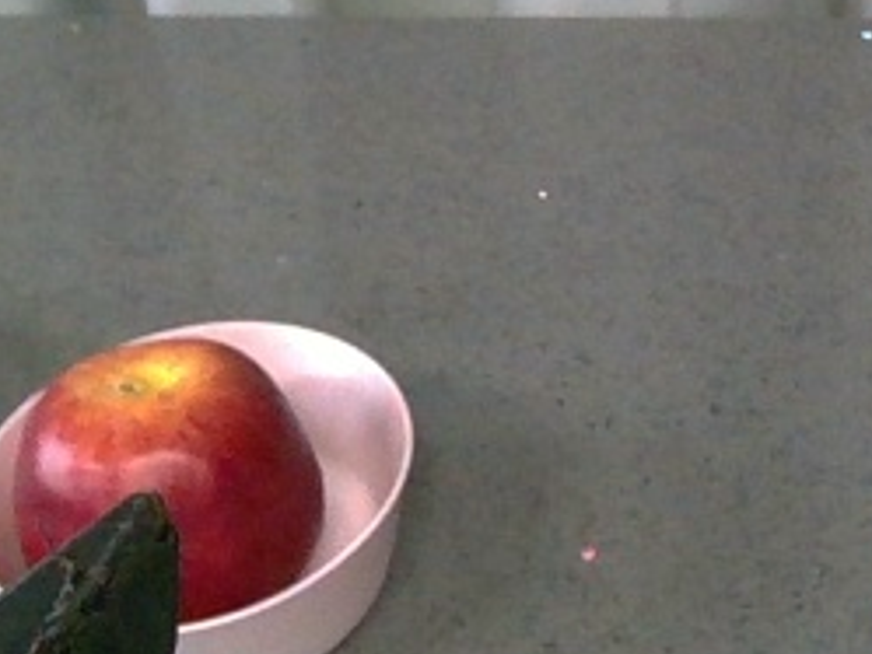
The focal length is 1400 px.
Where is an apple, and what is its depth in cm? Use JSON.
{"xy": [183, 417], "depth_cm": 35.6}
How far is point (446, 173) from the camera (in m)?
0.60
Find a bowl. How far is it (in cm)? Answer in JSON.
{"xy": [351, 414], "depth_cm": 42.5}
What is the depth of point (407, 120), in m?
0.64
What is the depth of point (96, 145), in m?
0.62
